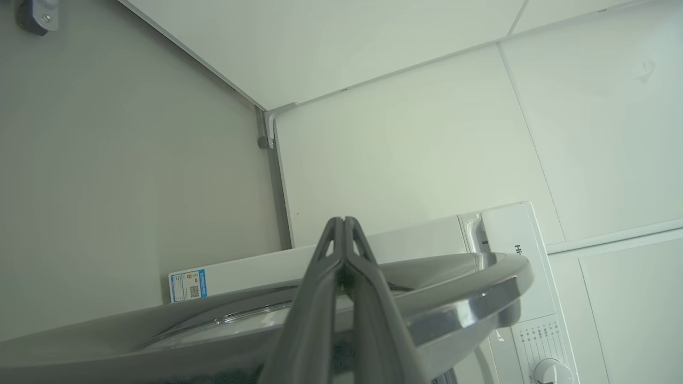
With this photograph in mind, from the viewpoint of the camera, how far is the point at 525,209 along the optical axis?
45.7cm

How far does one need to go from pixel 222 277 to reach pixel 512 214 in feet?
2.00

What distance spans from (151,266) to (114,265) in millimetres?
92

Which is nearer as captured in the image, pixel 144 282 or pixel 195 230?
pixel 144 282

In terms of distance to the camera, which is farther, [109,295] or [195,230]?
[195,230]

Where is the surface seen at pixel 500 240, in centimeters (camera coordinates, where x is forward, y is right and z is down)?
(44.9, 27.7, 9.4)

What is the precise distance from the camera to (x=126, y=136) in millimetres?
698

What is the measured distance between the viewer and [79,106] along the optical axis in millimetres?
593

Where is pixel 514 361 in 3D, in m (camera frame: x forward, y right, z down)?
(0.428, 0.294, 0.297)

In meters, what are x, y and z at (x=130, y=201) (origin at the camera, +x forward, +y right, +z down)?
(0.655, -0.543, 0.040)

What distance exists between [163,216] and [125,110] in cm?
32.1

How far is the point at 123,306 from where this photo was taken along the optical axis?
557 millimetres

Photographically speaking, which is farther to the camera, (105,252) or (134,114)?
(134,114)

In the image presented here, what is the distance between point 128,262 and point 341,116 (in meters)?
0.94

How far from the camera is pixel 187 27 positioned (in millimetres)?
768

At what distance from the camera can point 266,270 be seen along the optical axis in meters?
0.56

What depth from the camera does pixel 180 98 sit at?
0.96 metres

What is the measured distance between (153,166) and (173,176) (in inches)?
2.78

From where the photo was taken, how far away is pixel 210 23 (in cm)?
77.4

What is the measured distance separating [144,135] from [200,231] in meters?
0.34

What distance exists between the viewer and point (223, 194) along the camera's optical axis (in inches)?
40.26
